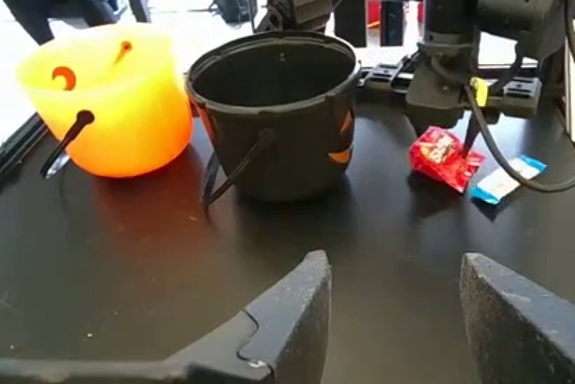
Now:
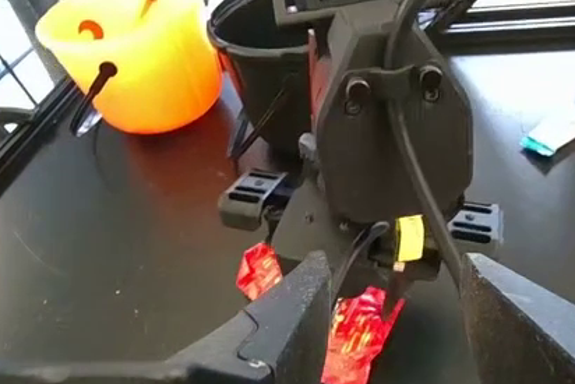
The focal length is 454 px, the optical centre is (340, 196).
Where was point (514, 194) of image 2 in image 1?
[465, 239]
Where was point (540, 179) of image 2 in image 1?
[488, 225]
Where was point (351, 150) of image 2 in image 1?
moved
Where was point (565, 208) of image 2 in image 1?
[509, 252]
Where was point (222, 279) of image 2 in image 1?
[195, 321]
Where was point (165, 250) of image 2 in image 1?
[137, 293]
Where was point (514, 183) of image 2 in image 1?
[464, 229]
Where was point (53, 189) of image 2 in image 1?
[18, 231]
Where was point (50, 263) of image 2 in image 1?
[17, 307]
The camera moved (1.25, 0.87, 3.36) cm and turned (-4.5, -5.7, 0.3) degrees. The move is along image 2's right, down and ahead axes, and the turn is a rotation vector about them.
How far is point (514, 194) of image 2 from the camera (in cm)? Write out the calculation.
In image 1: (465, 239)
Lens distortion: small
Corrected for the turn = (465, 239) rotated by (4.5, 5.7, -0.3) degrees = (515, 203)
Parallax in y = 203 − 194 = 9 px, too small to triangulate
Estimated depth ≈ 40.2 cm
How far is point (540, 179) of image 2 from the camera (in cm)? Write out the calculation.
In image 1: (488, 225)
Lens distortion: small
Corrected for the turn = (488, 225) rotated by (4.5, 5.7, -0.3) degrees = (540, 189)
Parallax in y = 189 − 179 = 10 px
Pixels from centre = 189 − 196 = -7 px
Depth = (focal length × move down − pixels from centre × move ahead) ÷ parallax = (454 × 0.87 − (-7) × 3.36) ÷ 10 = (394.98 − (-23.52)) ÷ 10 = 418.5 ÷ 10 = 41.9 cm
